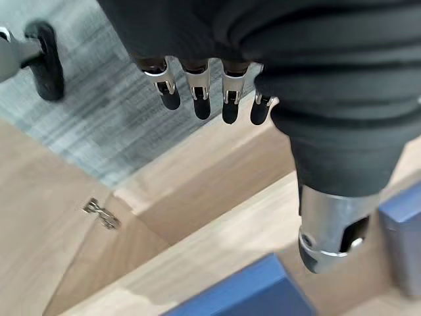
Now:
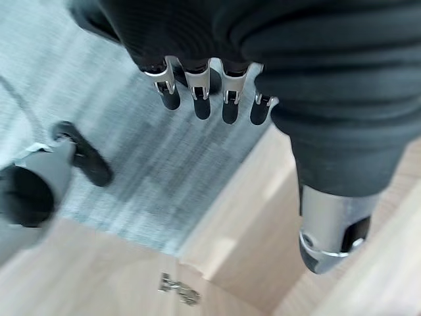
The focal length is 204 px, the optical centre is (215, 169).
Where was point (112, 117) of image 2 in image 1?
[78, 33]
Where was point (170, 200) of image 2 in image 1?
[119, 138]
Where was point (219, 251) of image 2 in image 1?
[151, 196]
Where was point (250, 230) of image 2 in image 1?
[183, 187]
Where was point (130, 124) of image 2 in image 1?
[96, 48]
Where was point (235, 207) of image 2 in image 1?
[176, 164]
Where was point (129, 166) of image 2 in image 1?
[86, 92]
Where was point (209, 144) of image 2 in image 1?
hidden
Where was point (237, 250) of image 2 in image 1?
[167, 199]
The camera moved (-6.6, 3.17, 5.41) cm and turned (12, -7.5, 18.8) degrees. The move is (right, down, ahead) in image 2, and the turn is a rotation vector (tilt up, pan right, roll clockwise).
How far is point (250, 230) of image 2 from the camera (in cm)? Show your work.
Same point in image 1: (183, 187)
Lens distortion: small
With the camera's turn undone = (183, 187) rotated by (-12, 7.5, -18.8) degrees = (224, 236)
Parallax in x = 224 − 250 = -26 px
Pixels from centre = 224 − 215 = 9 px
Depth = (focal length × move right − pixels from centre × move ahead) / parallax = (204 × (-6.6) − 9 × 5.41) / (-26) = (-1346.4 − 48.69) / (-26) = -1395.09 / (-26) = 53.7 cm
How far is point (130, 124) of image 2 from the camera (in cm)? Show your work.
Same point in image 1: (96, 48)
Lens distortion: small
With the camera's turn undone = (96, 48) rotated by (-12, 7.5, -18.8) degrees = (115, 139)
Parallax in x = 115 − 130 = -15 px
Pixels from centre = 115 − 215 = -100 px
Depth = (focal length × move right − pixels from centre × move ahead) / parallax = (204 × (-6.6) − (-100) × 5.41) / (-15) = (-1346.4 − (-541)) / (-15) = -805.4 / (-15) = 53.7 cm
